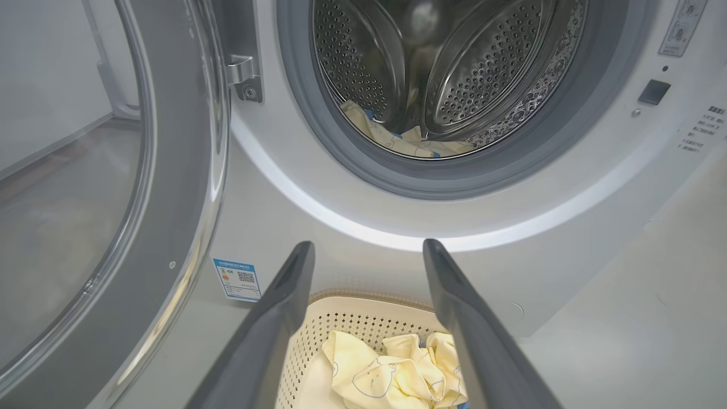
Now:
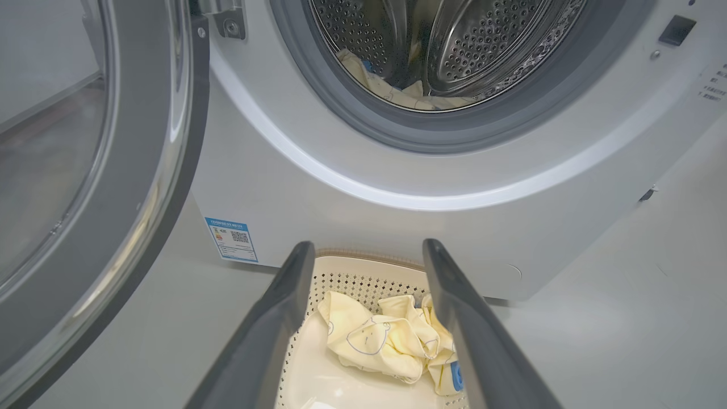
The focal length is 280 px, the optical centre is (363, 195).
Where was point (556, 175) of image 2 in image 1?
[550, 218]
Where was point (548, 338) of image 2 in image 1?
[552, 374]
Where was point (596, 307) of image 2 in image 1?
[599, 340]
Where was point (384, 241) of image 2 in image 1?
[388, 281]
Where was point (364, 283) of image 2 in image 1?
[369, 322]
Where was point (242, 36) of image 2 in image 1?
[259, 100]
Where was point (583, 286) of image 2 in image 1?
[585, 319]
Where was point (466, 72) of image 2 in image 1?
[460, 116]
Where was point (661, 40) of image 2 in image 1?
[640, 100]
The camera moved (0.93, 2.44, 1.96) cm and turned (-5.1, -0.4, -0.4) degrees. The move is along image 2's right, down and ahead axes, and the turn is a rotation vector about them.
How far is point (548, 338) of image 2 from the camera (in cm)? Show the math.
Match in image 1: (552, 374)
Lens distortion: too large to triangulate
Depth ≈ 52.7 cm
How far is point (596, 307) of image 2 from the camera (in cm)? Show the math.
Match in image 1: (599, 340)
Lens distortion: too large to triangulate
Depth ≈ 59.7 cm
